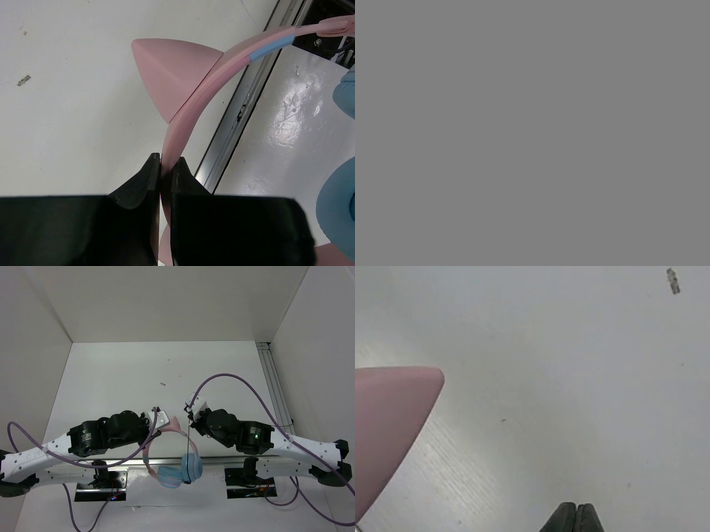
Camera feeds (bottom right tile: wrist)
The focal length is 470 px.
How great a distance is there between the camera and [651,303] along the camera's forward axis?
0.485 metres

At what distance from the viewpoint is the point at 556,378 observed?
44.0cm

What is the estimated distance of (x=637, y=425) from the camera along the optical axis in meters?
0.433

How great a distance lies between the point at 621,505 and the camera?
1.321 feet

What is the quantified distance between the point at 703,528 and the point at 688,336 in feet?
0.645

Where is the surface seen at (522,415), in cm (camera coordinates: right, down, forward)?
(-0.8, 1.5, 42.3)

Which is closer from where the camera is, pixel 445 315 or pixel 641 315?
pixel 445 315

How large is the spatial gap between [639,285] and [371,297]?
0.257 metres

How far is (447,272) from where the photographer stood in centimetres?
46.5

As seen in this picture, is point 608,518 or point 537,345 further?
point 537,345

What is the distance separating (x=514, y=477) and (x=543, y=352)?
0.123 metres

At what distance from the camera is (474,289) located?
0.463 meters

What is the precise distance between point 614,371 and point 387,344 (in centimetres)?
20.4

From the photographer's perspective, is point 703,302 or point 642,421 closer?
point 642,421

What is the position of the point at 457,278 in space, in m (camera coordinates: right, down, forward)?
(-0.068, -0.111, 0.465)

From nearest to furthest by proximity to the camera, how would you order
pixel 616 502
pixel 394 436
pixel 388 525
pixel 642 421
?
1. pixel 394 436
2. pixel 388 525
3. pixel 616 502
4. pixel 642 421

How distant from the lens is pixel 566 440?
41.9 cm

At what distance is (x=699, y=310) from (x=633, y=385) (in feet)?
0.401

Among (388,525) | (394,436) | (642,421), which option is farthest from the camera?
(642,421)

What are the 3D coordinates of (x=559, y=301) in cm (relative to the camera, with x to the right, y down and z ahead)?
(2.7, -9.5, 47.1)

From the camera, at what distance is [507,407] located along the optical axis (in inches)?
16.68

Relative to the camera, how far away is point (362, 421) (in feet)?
0.406

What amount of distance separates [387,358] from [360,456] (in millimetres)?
318
